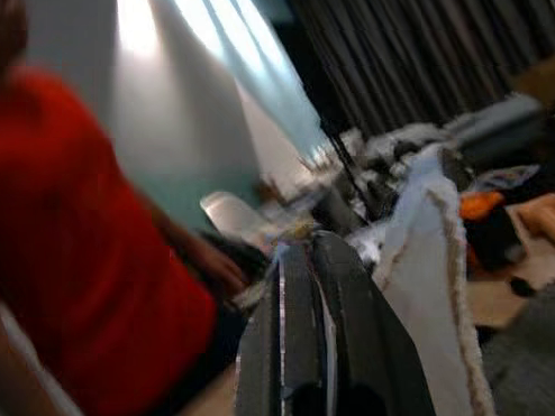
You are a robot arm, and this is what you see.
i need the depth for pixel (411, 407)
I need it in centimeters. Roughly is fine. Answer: 7 centimeters
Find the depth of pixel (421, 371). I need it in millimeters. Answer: 71 millimeters
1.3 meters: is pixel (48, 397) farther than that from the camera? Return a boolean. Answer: false
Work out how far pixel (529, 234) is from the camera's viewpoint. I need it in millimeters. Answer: 605 millimeters
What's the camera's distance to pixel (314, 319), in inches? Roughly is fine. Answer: 3 inches
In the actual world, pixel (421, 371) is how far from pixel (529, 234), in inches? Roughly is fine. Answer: 24 inches
